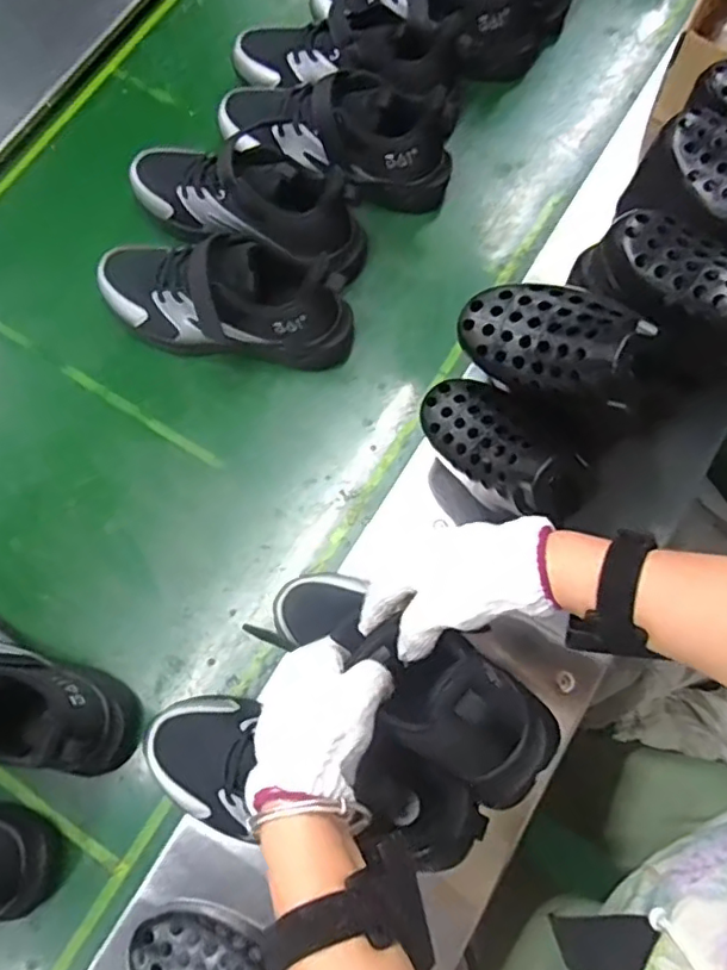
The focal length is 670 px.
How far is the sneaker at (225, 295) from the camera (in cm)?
64.7
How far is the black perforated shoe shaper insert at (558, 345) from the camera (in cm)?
47.4
